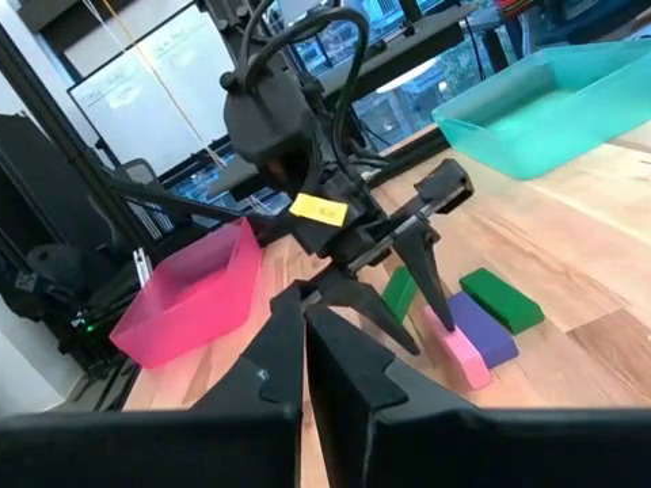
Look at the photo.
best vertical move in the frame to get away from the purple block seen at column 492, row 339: up
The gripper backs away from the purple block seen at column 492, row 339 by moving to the left.
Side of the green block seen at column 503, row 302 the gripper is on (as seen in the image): left
